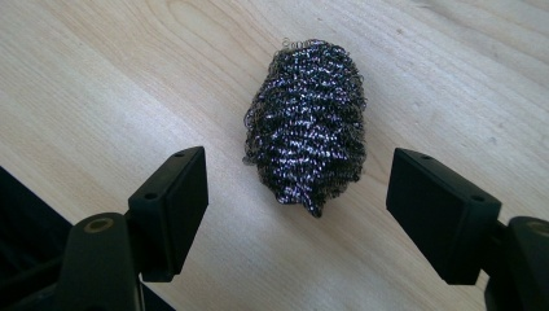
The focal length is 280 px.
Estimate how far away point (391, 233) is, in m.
0.148
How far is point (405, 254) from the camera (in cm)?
14.8
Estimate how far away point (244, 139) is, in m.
0.153
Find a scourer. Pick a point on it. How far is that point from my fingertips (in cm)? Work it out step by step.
Where the fingertips would meet: pixel (296, 171), depth ≈ 11.2 cm
Scourer: pixel (306, 144), depth ≈ 10.2 cm
Forward = object depth − fingertip depth = 10.2 − 11.2 = -1.0 cm
Right of the fingertips ≈ 0.3 cm
Down from the fingertips ≈ -1.0 cm
Total distance = √(forward² + right² + down²) = √((-1.0)² + 0.3² + (-1.0)²) = 1.4 cm
